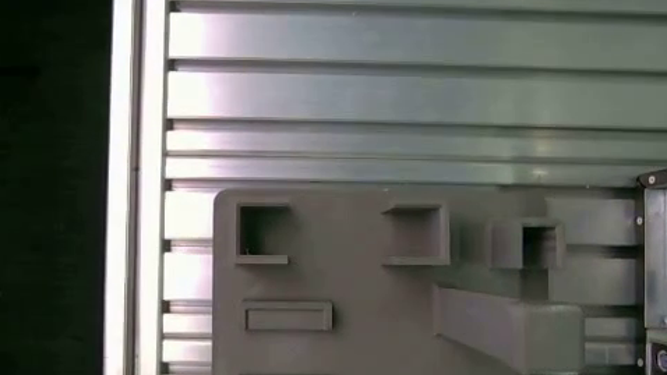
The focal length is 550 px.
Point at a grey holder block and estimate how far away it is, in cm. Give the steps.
Position in the image: (536, 338)
Endpoints: (503, 363), (512, 298)
Apparent size = √((512 - 503)² + (363 - 298)²) = 66 px
Physical size ≈ 2.8 cm
Distance from the camera = focal length × physical size / apparent size = 550 × 2.8 / 66 = 23.3 cm
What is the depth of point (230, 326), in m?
0.352
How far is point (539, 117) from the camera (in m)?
0.369
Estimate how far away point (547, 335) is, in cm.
21.8
